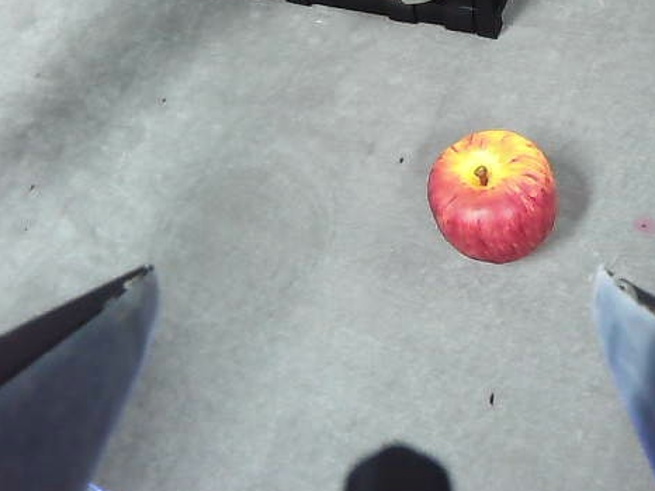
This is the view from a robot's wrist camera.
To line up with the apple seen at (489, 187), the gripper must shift right.
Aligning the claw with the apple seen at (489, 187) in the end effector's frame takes 5 centimetres to the right and 6 centimetres down.
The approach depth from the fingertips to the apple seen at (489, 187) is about 19 centimetres.
